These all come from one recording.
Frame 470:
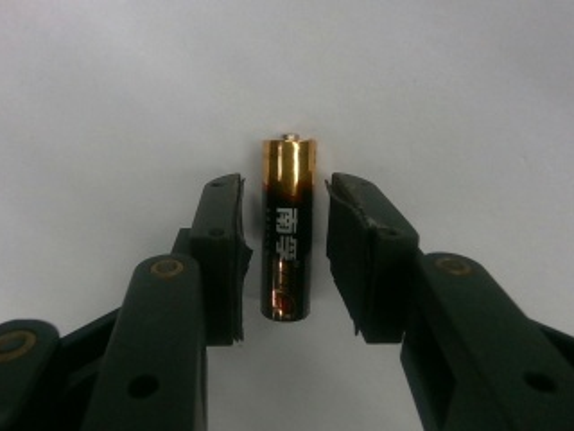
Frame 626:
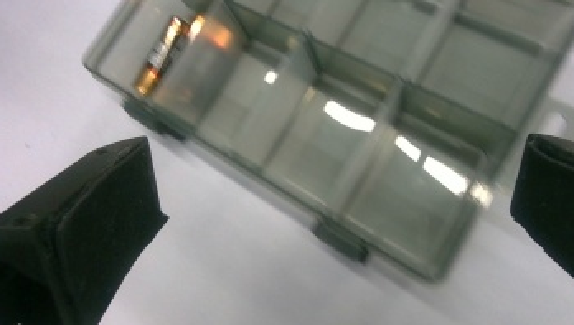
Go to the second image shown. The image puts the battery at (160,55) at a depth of 8.1 in.
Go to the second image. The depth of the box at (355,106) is 7.4 in.
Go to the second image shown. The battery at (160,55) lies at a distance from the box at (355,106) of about 4.5 in.
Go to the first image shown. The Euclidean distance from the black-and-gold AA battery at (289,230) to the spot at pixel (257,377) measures 2.2 in.
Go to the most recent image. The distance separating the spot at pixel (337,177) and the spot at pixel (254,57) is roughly 3.3 in.
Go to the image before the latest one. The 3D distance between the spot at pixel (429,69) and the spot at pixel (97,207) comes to 4.0 in.
